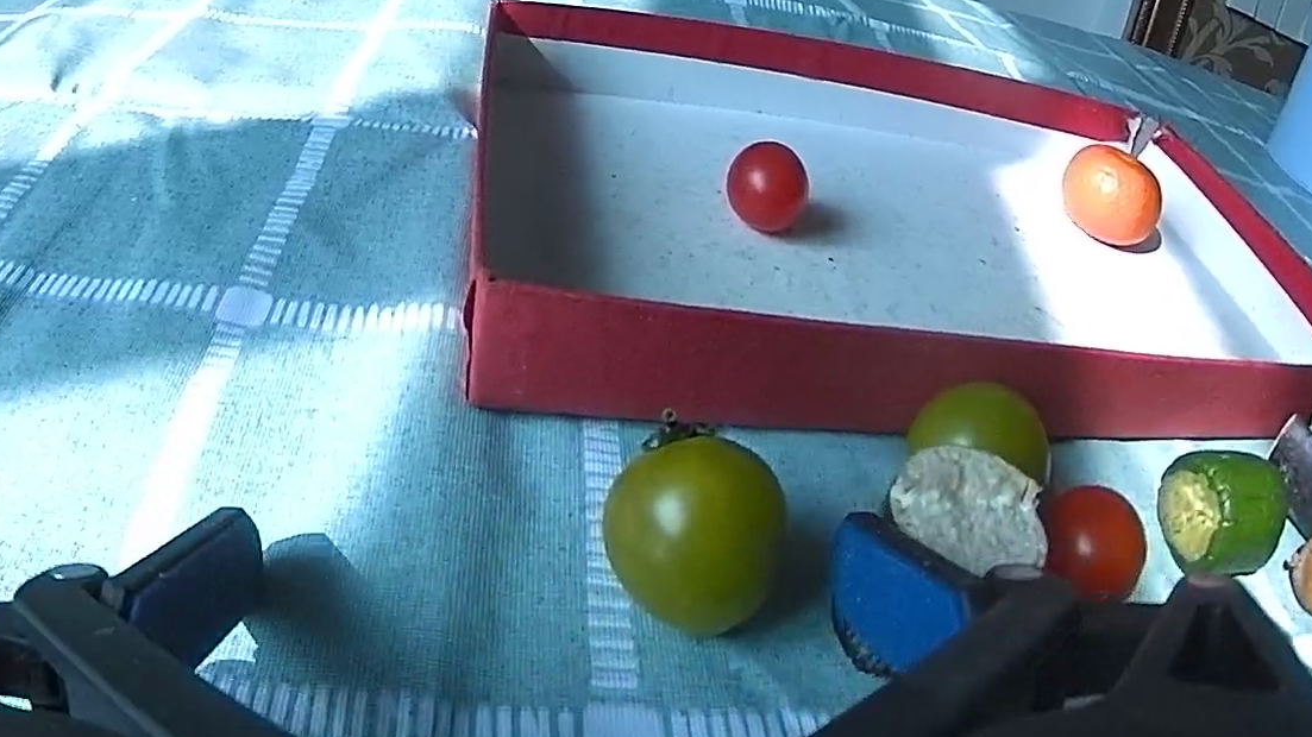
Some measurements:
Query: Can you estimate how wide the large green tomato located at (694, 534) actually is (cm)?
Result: About 3.3 cm
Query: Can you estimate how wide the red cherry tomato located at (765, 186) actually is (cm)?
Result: About 2.7 cm
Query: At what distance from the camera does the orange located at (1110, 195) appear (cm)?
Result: About 29.8 cm
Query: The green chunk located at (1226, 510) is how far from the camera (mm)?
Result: About 163 mm
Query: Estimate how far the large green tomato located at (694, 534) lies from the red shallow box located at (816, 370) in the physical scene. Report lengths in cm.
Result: About 6.2 cm
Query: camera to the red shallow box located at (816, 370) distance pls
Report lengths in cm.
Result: About 18.9 cm
